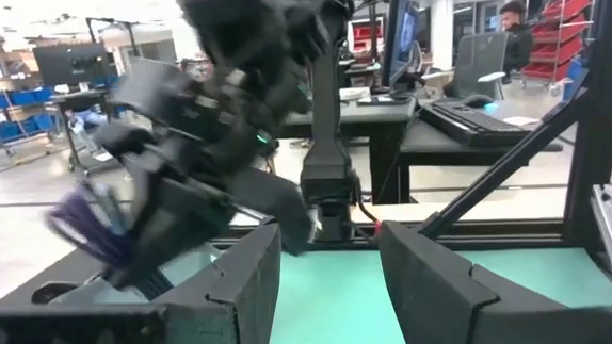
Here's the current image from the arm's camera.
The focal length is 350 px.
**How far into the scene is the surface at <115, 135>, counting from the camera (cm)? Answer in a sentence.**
The surface at <115, 135> has a depth from the camera of 25.6 cm.

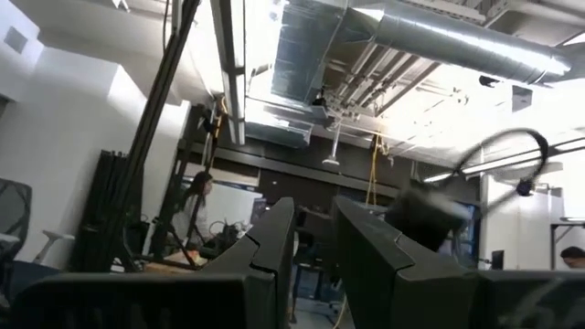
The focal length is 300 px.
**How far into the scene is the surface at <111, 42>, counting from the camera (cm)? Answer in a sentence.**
The surface at <111, 42> has a depth from the camera of 347.5 cm.

